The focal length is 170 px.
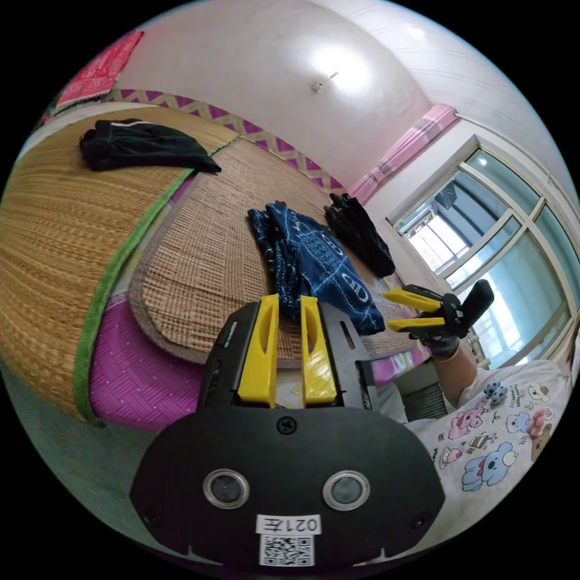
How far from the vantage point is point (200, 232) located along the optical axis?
270 millimetres

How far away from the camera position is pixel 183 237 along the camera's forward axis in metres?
0.237

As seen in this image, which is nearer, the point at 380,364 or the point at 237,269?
the point at 237,269

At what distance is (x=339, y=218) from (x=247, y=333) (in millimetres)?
791

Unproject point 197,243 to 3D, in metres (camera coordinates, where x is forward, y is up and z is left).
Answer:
(0.250, 0.086, 0.159)

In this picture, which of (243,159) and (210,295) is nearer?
(210,295)

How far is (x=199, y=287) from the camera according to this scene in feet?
0.700

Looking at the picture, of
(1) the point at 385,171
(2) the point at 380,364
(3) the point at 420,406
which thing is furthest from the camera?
(1) the point at 385,171

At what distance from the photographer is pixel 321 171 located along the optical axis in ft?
6.067

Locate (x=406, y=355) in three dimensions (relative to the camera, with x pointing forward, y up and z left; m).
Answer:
(0.567, -0.239, -0.451)

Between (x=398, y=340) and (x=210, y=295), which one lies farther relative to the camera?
(x=398, y=340)

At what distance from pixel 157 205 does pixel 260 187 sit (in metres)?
0.450

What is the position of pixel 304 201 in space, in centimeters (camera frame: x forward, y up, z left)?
(83.1, 50.1, -5.9)

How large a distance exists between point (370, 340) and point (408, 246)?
1.531 meters

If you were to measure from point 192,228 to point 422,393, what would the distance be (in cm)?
174.9

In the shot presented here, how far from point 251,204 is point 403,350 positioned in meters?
0.737

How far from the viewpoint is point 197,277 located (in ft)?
0.719

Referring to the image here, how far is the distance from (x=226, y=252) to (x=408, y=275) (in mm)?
1664

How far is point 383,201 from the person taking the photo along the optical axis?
1722 millimetres

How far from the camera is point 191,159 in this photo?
12.68 inches

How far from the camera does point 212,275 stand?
0.786 ft

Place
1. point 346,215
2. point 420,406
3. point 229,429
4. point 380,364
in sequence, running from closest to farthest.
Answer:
point 229,429, point 380,364, point 346,215, point 420,406

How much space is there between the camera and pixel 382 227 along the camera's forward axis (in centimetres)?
170.9
